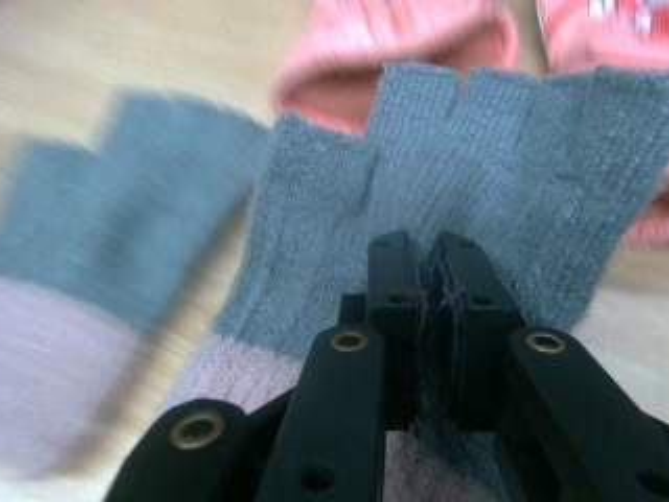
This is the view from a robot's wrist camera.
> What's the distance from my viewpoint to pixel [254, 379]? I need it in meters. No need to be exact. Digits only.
0.12
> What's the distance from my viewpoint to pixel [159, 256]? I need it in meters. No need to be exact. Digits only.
0.18
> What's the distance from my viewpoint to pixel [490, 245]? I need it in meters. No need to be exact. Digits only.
0.10
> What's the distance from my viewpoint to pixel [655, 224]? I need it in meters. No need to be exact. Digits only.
0.16
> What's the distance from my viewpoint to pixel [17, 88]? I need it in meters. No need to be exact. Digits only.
0.24
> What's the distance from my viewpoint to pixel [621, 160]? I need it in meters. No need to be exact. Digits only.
0.08
